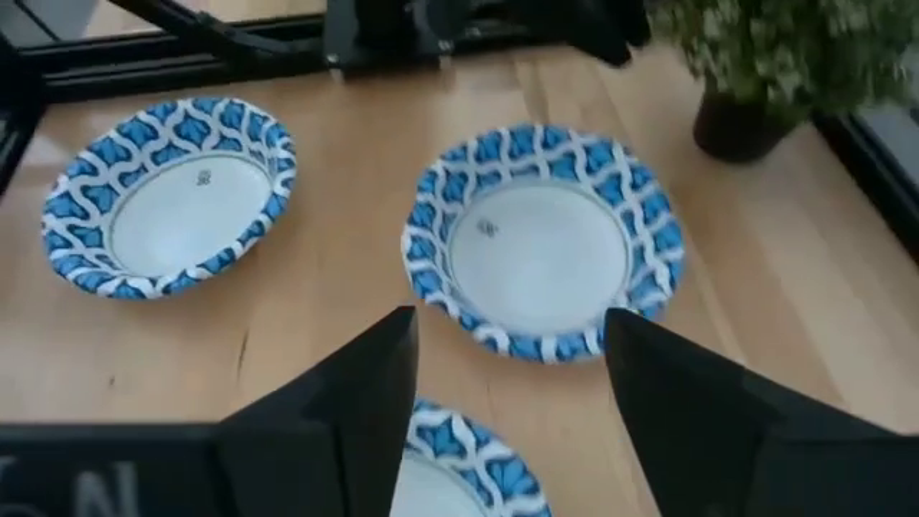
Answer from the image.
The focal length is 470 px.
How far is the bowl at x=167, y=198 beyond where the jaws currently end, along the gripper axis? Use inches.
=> 11.2 inches
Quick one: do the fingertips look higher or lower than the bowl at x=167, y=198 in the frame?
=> lower
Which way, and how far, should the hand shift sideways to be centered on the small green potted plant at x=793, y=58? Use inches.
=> right 7.2 inches
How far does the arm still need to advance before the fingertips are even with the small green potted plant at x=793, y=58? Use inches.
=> 7.6 inches
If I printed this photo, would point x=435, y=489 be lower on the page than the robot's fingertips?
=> yes
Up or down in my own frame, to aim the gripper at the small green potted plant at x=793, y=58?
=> up
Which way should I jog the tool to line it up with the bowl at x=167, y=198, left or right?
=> left
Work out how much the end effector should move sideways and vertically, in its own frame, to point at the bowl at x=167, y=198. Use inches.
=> left 10.1 inches; down 1.3 inches
